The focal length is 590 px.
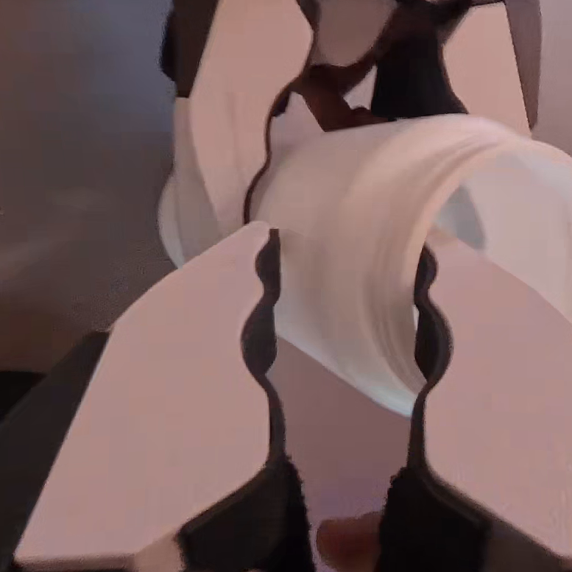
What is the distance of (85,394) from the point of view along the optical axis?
3.39 inches

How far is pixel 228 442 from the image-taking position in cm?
7.8

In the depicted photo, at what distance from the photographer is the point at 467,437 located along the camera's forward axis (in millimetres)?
76

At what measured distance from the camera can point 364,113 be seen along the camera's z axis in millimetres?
214

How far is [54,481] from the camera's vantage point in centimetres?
7.4

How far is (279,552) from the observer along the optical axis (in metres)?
0.345
